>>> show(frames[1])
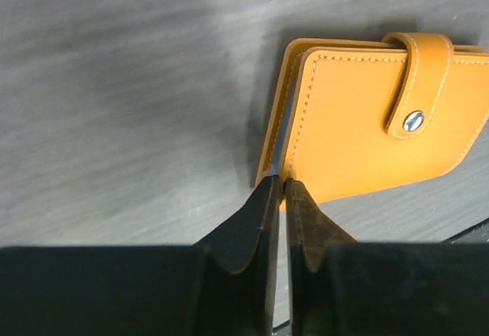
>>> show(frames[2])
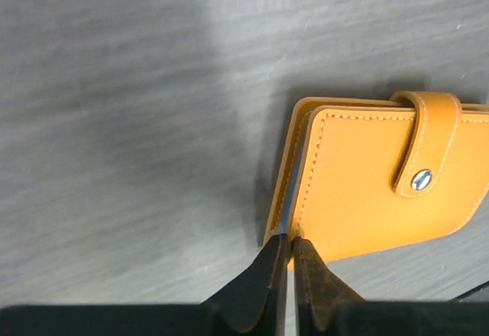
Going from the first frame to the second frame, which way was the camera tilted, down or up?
up
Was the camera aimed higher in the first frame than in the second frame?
no
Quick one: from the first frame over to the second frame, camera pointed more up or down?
up
